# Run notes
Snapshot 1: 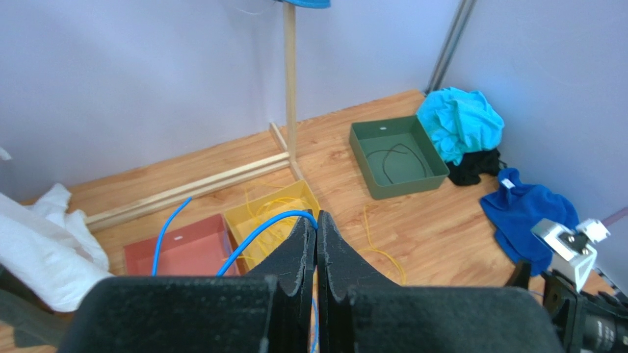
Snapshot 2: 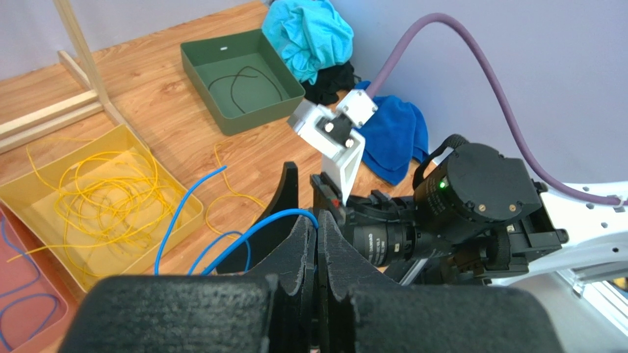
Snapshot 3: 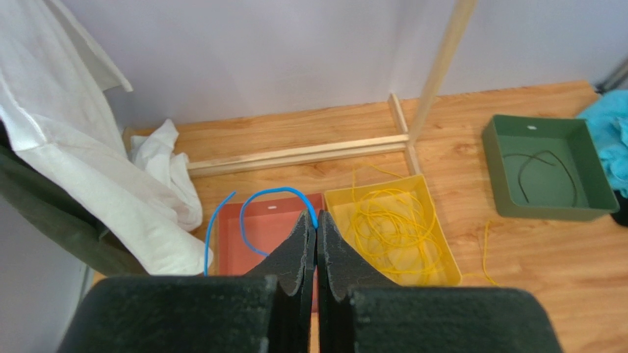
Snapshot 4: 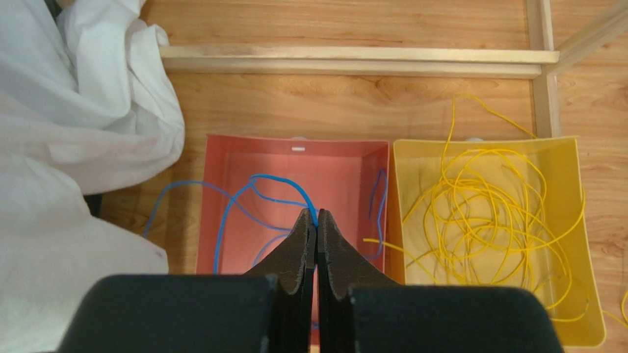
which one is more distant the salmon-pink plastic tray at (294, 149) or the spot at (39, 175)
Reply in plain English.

My answer is the salmon-pink plastic tray at (294, 149).

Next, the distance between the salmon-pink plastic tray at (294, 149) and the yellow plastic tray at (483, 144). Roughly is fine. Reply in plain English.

Somewhere around 193 mm.

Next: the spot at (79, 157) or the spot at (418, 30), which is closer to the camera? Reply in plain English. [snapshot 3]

Pretty sure it's the spot at (79, 157).

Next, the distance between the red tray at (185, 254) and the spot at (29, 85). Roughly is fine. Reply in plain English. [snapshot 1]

Looks like 397 mm.

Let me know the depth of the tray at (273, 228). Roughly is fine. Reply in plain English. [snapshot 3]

599 mm or so.

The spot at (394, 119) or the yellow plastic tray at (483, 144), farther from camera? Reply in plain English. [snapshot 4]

the spot at (394, 119)

